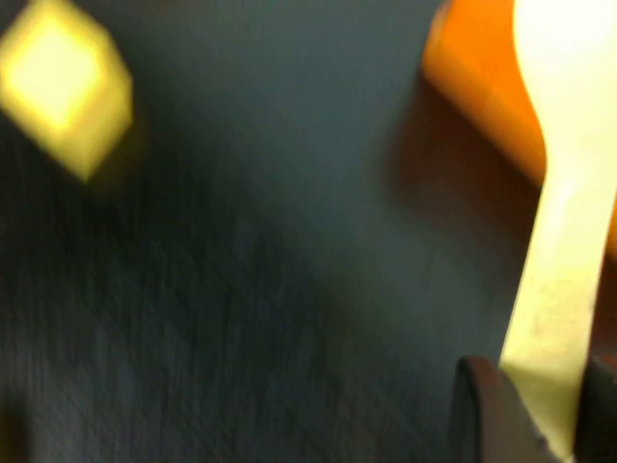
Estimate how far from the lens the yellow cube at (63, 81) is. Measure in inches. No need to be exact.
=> about 10 inches
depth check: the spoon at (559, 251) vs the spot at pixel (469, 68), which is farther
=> the spot at pixel (469, 68)
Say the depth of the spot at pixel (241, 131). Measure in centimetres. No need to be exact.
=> about 29 centimetres
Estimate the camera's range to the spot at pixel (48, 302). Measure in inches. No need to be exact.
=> about 10 inches
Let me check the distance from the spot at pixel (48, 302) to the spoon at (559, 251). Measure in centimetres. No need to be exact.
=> about 23 centimetres
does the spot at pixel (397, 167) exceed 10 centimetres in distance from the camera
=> yes
